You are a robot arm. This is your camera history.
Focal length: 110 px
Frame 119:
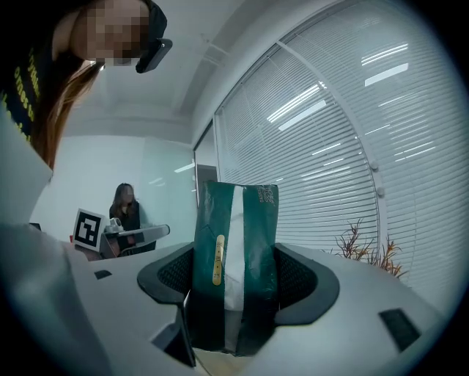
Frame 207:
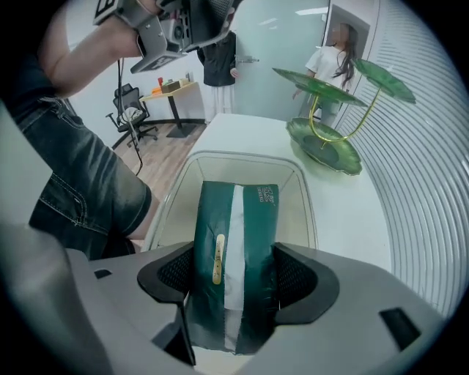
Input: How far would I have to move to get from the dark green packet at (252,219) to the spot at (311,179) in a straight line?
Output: 0.8 feet
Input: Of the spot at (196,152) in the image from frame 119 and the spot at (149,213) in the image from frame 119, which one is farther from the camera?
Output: The more distant is the spot at (196,152) in the image from frame 119.
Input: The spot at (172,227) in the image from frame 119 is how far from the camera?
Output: I'd say 5.1 feet.
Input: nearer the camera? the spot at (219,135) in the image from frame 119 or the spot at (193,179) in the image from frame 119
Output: The spot at (219,135) in the image from frame 119, it seems.
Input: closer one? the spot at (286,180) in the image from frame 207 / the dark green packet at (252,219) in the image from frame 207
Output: The nearer one is the dark green packet at (252,219) in the image from frame 207.
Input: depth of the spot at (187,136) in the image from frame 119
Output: 7.6 feet, roughly.
